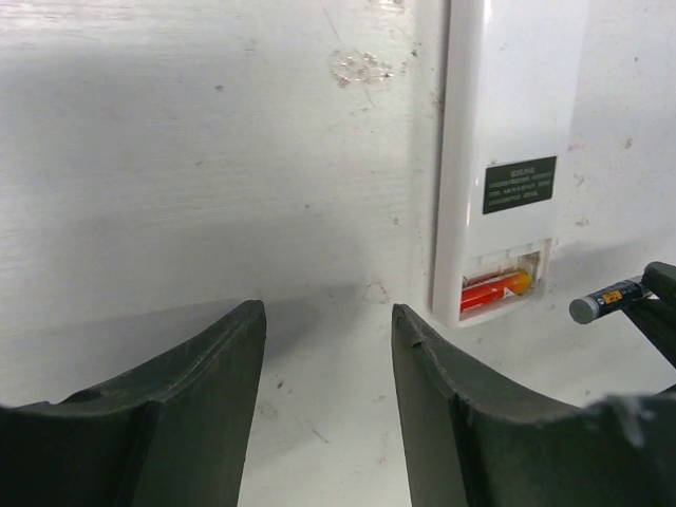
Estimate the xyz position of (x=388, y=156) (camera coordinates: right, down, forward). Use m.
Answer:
(0.017, -0.033, 0.158)

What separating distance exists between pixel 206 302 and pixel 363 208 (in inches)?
2.42

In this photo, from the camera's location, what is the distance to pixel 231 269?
14.4 cm

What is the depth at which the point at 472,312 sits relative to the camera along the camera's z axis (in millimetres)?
188

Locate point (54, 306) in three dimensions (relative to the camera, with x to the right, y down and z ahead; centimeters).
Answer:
(-7.6, 1.4, 12.3)

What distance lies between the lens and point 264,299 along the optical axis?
0.153 meters

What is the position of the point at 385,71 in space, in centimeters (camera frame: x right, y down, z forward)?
(1.5, -5.9, 14.8)

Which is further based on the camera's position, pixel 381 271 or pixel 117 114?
pixel 381 271

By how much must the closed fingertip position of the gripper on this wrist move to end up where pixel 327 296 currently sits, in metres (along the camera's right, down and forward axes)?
(0.000, -0.003, 0.016)

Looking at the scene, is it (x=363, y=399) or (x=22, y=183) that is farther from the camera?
(x=363, y=399)

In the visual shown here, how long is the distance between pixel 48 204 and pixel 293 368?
0.095 metres

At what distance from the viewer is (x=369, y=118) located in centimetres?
15.0

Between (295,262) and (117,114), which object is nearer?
(117,114)

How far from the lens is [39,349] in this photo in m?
0.124

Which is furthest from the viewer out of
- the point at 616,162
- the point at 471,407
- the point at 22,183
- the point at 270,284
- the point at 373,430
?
the point at 616,162

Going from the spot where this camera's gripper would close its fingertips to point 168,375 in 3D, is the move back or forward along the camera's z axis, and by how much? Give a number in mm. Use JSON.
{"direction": "back", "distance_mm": 64}

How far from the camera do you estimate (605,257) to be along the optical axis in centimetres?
24.6

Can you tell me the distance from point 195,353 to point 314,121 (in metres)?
0.079

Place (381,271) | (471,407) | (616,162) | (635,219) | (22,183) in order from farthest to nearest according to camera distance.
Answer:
1. (635,219)
2. (616,162)
3. (381,271)
4. (22,183)
5. (471,407)

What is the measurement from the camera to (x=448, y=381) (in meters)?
0.082

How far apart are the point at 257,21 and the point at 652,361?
344 millimetres

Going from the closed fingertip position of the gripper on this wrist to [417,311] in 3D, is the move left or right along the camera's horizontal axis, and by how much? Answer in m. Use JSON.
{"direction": "right", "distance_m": 0.037}

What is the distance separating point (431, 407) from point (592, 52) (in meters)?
0.181

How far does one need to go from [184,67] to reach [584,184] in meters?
0.186

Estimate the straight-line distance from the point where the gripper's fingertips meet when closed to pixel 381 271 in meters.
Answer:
0.033

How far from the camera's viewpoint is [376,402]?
195 mm

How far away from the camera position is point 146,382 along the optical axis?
0.081 metres
